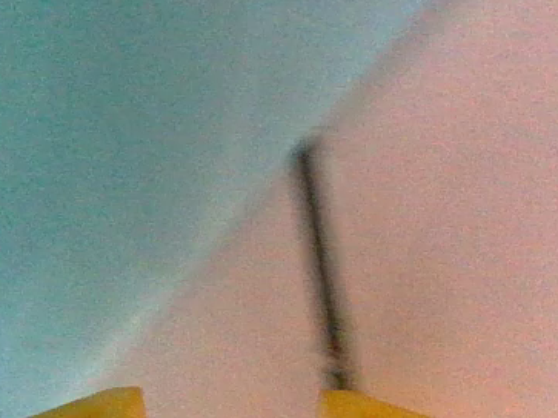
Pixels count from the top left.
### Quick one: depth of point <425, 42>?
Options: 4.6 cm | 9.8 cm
9.8 cm

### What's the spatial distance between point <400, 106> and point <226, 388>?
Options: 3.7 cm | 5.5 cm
5.5 cm

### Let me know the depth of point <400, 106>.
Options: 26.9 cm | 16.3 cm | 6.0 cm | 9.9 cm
9.9 cm

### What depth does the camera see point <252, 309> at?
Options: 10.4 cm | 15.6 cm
10.4 cm

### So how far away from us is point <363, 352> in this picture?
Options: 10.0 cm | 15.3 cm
10.0 cm

